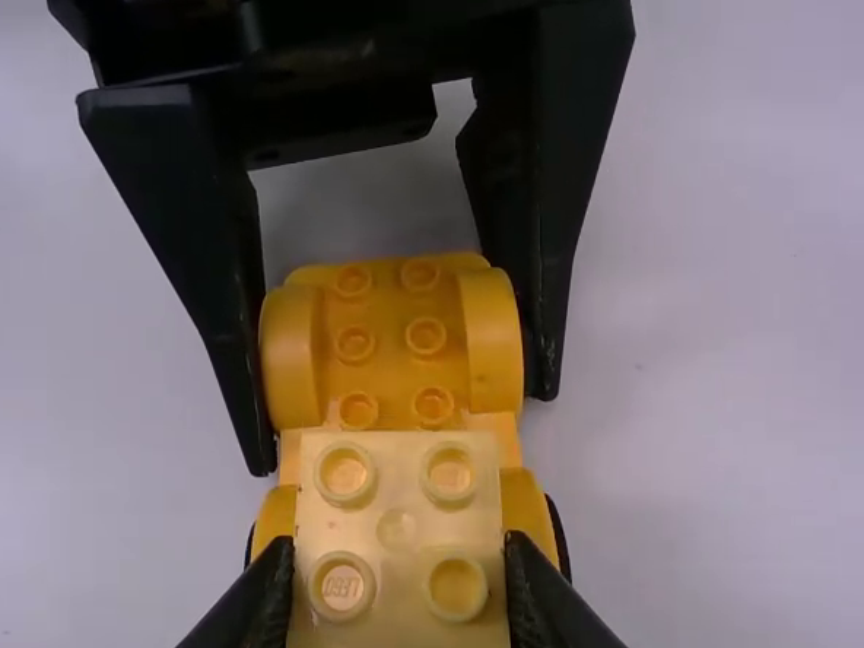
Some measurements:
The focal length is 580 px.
Distance of the yellow block located at column 397, row 548 from the gripper fingertips in inches? -> 0.4 inches.
